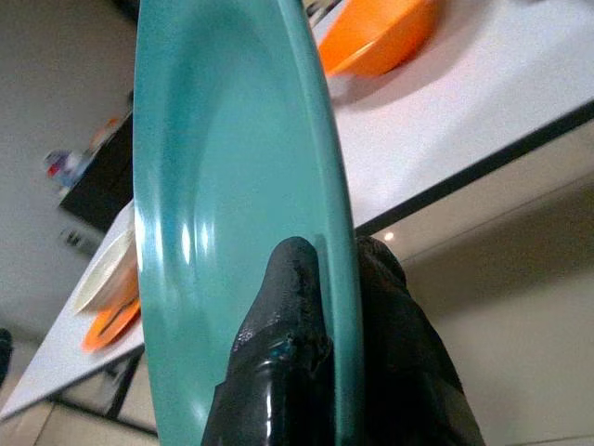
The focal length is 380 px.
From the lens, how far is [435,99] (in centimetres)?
32.9

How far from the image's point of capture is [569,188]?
86.9 cm

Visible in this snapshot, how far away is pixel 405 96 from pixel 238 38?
0.943ft

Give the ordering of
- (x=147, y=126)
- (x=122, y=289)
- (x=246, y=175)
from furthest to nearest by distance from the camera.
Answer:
(x=122, y=289) → (x=147, y=126) → (x=246, y=175)

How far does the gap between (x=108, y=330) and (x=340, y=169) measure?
602 mm

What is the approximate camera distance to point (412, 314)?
0.07m

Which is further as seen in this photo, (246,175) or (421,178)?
(421,178)

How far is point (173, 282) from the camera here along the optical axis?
0.21 metres

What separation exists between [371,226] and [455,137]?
93 millimetres

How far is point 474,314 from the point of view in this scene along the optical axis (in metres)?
0.88

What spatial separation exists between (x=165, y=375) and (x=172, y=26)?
0.17 m

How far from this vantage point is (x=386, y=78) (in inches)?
16.35

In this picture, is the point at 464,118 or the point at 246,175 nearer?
the point at 246,175

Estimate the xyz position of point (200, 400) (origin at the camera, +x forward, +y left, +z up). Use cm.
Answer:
(17.8, 4.6, -8.6)

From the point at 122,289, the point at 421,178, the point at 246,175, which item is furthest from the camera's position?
the point at 122,289

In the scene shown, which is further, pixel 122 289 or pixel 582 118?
pixel 122 289

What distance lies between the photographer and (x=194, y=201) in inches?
7.63

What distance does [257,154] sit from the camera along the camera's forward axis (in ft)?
0.42

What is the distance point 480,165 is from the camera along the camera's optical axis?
25.3 centimetres

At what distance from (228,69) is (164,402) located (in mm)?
160

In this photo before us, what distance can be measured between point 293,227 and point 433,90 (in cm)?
28.8

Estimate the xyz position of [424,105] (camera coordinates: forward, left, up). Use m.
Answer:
(0.337, -0.114, 0.102)

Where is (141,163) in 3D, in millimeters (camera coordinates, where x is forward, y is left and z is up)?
(198, 83, 30)
